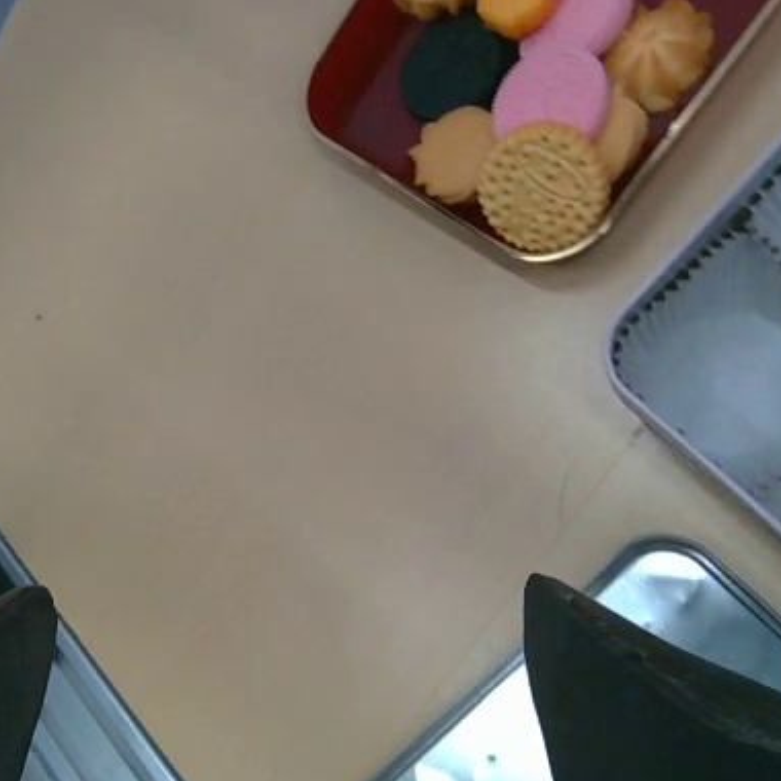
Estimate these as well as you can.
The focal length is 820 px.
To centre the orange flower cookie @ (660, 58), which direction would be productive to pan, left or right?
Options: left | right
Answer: right
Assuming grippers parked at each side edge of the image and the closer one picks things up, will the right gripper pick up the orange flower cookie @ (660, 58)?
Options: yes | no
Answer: yes
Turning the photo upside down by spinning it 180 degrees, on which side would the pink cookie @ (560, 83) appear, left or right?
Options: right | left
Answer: left
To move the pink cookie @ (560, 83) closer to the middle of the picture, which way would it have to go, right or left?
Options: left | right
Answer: left
